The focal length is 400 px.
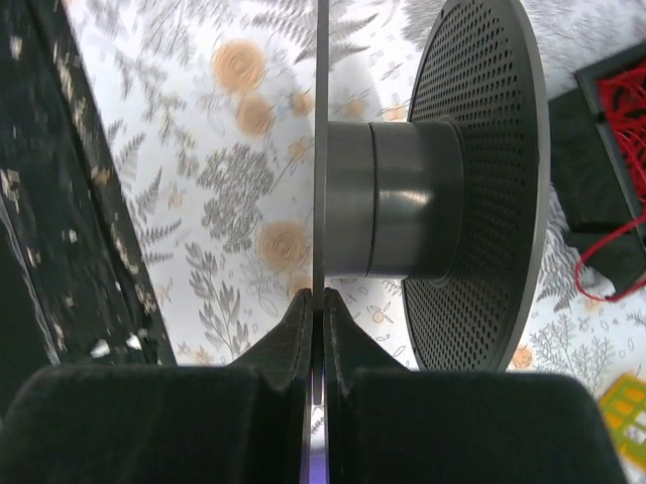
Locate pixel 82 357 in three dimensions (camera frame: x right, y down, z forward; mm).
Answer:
(-192, 89, 313)

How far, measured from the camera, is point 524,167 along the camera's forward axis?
11.7 centimetres

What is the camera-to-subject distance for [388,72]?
0.322 meters

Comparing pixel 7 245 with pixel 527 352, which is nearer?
pixel 7 245

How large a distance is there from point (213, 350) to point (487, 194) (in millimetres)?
254

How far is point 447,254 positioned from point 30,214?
1.030ft

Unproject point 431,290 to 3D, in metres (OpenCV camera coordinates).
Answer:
(0.053, 0.022, 0.193)

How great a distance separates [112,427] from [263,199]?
29.3 centimetres

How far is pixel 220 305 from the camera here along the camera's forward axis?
319 mm

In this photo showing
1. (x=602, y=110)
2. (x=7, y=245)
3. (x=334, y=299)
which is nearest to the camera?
(x=334, y=299)

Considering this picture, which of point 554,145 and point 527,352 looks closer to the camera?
point 554,145

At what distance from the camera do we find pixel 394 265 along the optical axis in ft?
0.591

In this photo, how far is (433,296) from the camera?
189 mm

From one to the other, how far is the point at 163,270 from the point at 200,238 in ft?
0.128

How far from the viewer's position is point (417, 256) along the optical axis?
174mm

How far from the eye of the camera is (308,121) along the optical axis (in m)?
0.319

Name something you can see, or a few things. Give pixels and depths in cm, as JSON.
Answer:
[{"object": "bare hub", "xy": [394, 202], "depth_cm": 16.3}]

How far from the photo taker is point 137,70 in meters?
0.305
